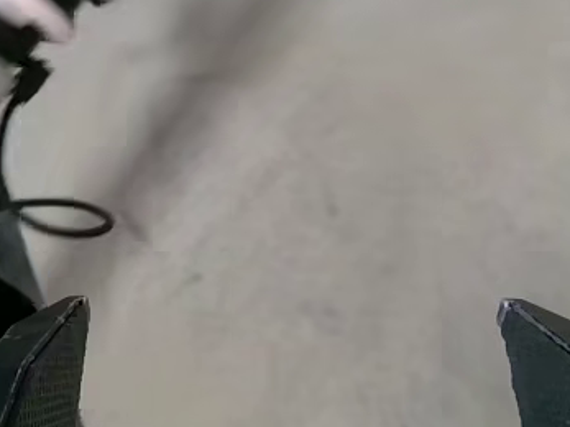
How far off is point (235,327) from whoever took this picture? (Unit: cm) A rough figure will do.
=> 25cm
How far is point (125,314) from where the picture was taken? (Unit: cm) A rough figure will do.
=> 29cm
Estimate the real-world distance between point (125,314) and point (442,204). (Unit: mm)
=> 151mm
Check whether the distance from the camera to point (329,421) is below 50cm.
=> yep
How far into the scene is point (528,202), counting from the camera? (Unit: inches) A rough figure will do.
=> 8in
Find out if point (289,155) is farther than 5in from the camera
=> yep
